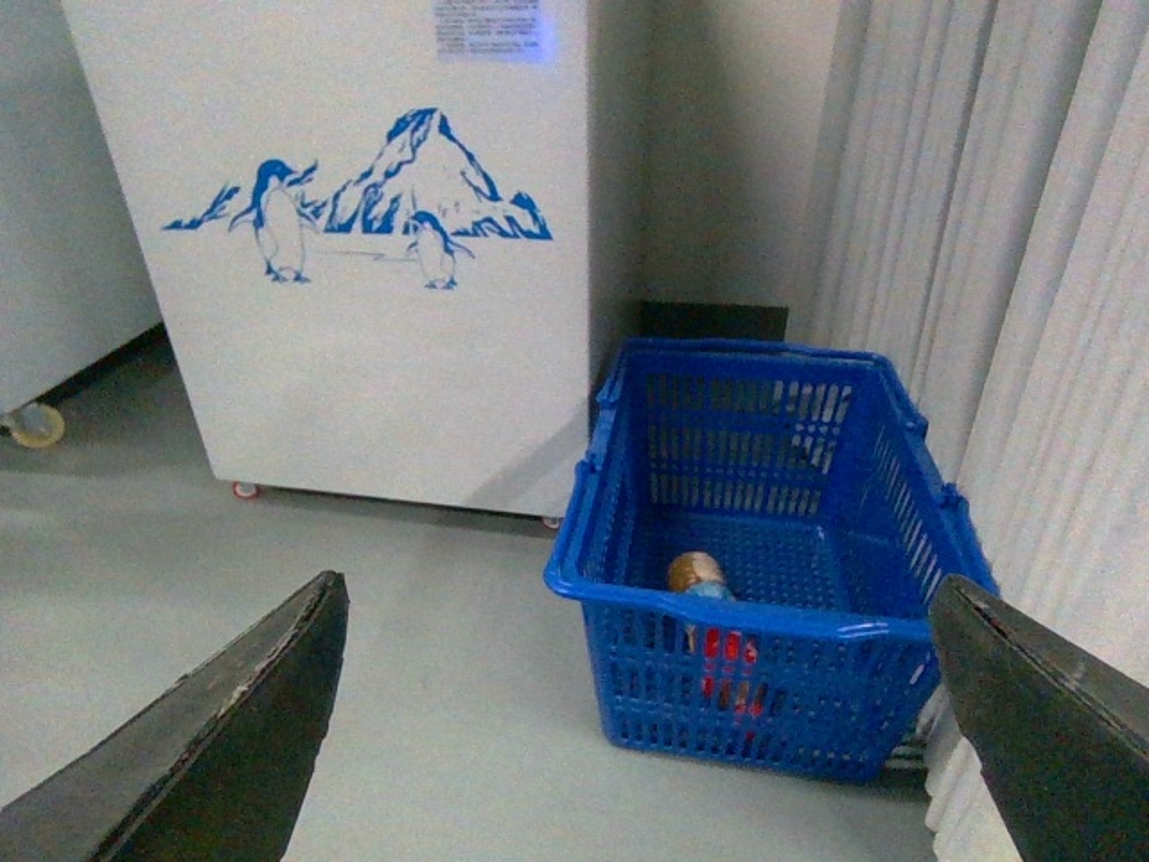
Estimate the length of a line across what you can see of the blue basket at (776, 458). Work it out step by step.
True size ~ 31.4 cm
Opposite edges: (564, 522), (996, 588)
Apparent size = sqrt((996 - 564)**2 + (588 - 522)**2) = 437 px
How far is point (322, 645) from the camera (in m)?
0.089
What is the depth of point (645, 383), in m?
0.837
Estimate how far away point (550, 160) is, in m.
0.639
